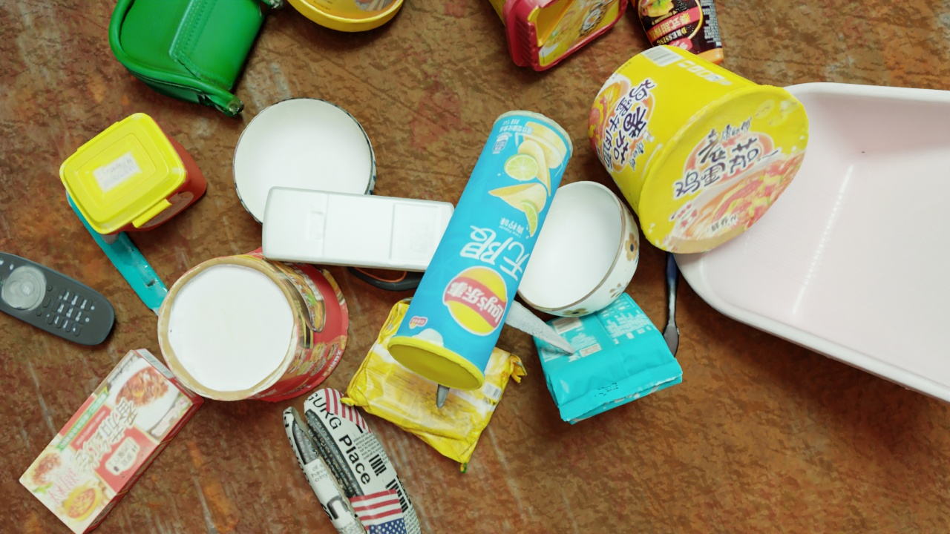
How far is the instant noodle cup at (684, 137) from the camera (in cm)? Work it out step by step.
Opposite edges: (587, 134), (807, 134)
Real size across the line of sight: about 16.9 cm
Size in the image = 807 - 587 = 220 px
Focal length: about 680 px
Distance from the camera = focal length * real size / size in the image = 680 * 16.9 / 220 = 52.2 cm
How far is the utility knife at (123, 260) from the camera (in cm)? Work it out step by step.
Opposite edges: (67, 193), (158, 310)
Real size across the line of sight: about 13.4 cm
Size in the image = sqrt((158 - 67)^2 + (310 - 193)^2) = 148 px
Distance from the camera = focal length * real size / size in the image = 680 * 13.4 / 148 = 61.6 cm
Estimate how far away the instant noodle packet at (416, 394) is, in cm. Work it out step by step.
Opposite edges: (371, 345), (492, 415)
Real size across the line of sight: about 12.0 cm
Size in the image = sqrt((492 - 371)^2 + (415 - 345)^2) = 140 px
Distance from the camera = focal length * real size / size in the image = 680 * 12.0 / 140 = 58.3 cm
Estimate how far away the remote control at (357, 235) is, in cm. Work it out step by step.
Opposite edges: (262, 221), (441, 237)
Real size across the line of sight: about 14.2 cm
Size in the image = sqrt((441 - 262)^2 + (237 - 221)^2) = 180 px
Distance from the camera = focal length * real size / size in the image = 680 * 14.2 / 180 = 53.6 cm
